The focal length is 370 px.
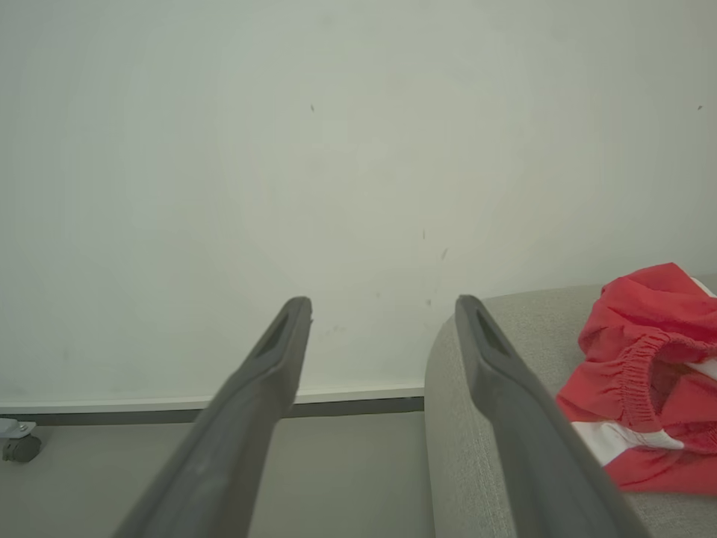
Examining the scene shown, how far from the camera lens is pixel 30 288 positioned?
28.93 inches

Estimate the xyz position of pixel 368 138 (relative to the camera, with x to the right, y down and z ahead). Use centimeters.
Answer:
(1.6, -19.0, 54.9)

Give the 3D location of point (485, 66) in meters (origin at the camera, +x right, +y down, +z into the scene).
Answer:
(0.170, -0.271, 0.492)

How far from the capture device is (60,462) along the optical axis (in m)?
0.776

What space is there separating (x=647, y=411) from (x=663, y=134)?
0.479 meters

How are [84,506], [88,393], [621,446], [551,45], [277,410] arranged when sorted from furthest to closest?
[88,393]
[84,506]
[551,45]
[621,446]
[277,410]

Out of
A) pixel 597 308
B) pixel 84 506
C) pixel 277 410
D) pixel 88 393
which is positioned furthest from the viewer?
pixel 88 393

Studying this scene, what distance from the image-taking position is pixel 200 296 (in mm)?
692

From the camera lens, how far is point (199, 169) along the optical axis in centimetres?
60.3

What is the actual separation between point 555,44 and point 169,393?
92.8cm

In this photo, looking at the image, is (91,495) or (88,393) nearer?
(91,495)

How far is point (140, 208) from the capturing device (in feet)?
2.101

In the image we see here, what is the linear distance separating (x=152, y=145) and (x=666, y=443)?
70.5 centimetres

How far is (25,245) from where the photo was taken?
2.292 ft

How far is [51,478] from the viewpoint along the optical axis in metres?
0.738

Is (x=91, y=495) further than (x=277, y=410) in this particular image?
Yes

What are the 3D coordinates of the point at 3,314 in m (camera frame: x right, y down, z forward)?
(-0.711, 0.091, 0.768)

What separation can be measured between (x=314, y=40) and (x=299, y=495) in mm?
706

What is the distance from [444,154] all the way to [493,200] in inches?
4.05

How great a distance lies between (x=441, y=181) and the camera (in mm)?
556

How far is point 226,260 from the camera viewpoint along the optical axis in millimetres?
657

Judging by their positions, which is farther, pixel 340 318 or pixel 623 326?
pixel 340 318

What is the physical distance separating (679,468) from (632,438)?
0.029m
